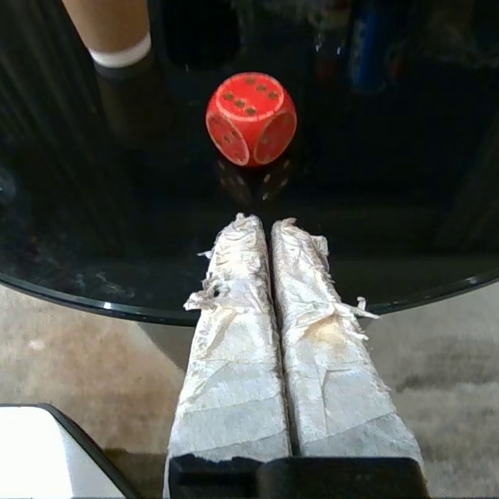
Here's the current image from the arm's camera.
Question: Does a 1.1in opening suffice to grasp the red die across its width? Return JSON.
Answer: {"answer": false}

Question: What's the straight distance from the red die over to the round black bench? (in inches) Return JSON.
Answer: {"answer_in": 6.9}

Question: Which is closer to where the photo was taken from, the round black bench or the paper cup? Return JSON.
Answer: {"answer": "round black bench"}

